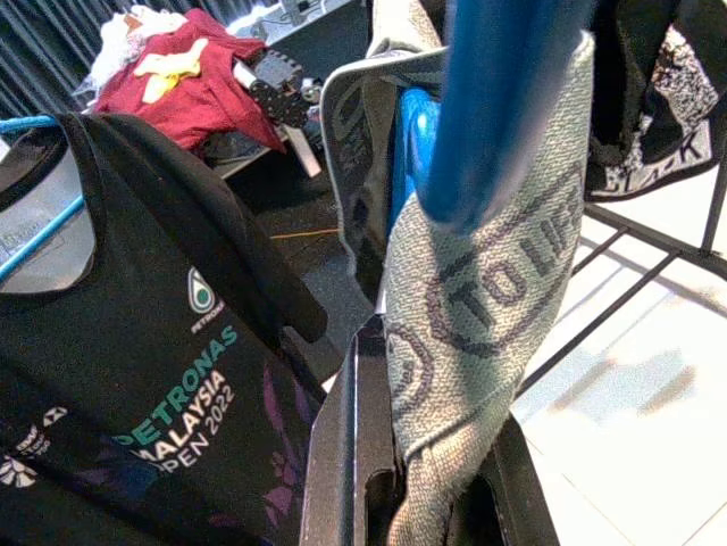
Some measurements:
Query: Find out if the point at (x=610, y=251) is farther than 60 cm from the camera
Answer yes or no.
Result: yes
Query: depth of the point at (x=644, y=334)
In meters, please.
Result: Roughly 0.92 m from the viewpoint.
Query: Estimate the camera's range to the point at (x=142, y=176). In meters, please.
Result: It's about 0.42 m away.
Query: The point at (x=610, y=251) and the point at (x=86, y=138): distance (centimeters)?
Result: Somewhere around 107 cm.
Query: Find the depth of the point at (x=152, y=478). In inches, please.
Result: Roughly 17 in from the viewpoint.
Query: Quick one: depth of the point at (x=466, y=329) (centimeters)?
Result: 6 cm, roughly.
